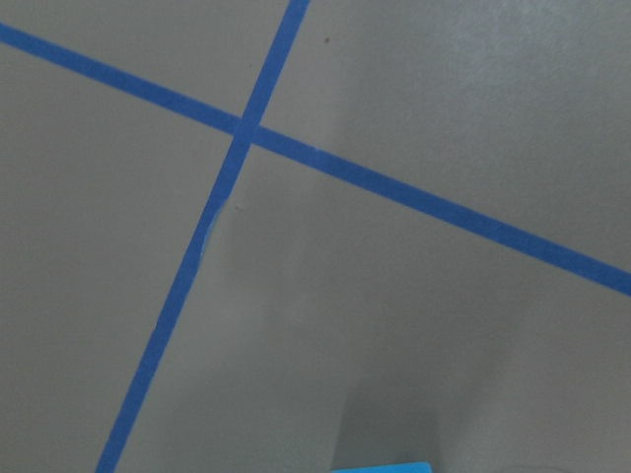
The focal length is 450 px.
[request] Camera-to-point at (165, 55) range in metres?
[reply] about 0.242 metres
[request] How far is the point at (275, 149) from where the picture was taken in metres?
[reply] about 0.235 metres
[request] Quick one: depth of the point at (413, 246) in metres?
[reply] about 0.227 metres
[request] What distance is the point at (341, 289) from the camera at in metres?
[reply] about 0.231 metres
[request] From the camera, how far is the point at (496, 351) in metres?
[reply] about 0.222 metres
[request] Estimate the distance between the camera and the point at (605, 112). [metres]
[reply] about 0.216 metres
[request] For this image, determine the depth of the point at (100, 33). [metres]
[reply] about 0.247 metres
